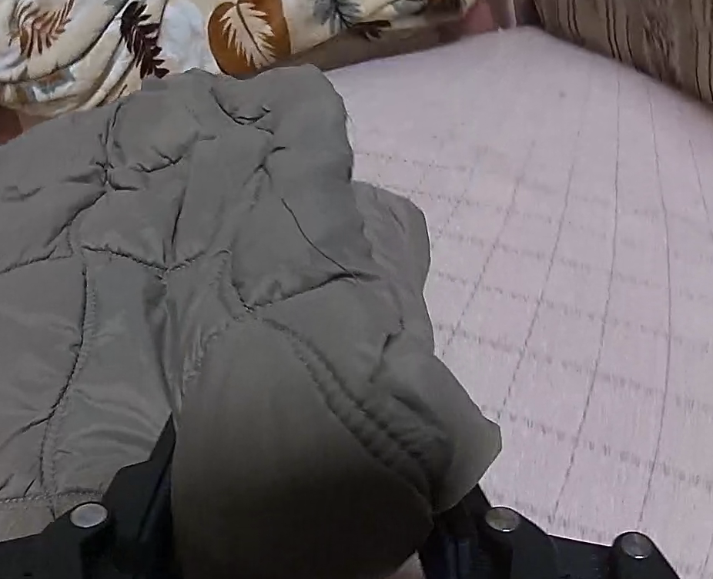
What distance separates the spot at x=105, y=292 from the camera?

about 6 inches

Has the spot at x=219, y=18 got more than 10 inches of space between it and the camera? Write 1 for yes and 0 for no.

1

Need depth of the spot at x=642, y=529 from the camera.

about 5 inches

How much further away from here is the spot at x=632, y=38 than the spot at x=140, y=439?

about 12 inches

Could you tell me how far apart the spot at x=140, y=439 and the spot at x=632, y=38 really are?

about 23 inches

The spot at x=88, y=436 closer than 3.4 inches to the lens? Write 1 for yes and 0 for no.

0

The spot at x=88, y=436 to the spot at x=642, y=529, how far?

about 7 inches

